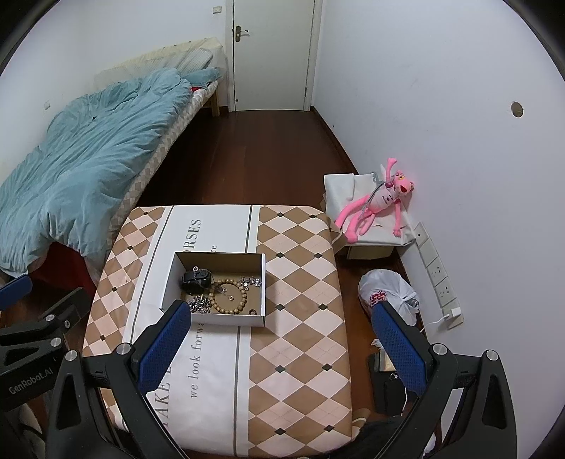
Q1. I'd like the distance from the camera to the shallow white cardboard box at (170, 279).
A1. about 36.3 centimetres

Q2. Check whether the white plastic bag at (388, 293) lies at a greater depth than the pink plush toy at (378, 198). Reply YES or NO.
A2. NO

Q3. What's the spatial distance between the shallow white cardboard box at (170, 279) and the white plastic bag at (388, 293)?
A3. about 72.2 centimetres

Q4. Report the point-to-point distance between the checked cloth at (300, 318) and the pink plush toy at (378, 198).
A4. about 70.8 centimetres

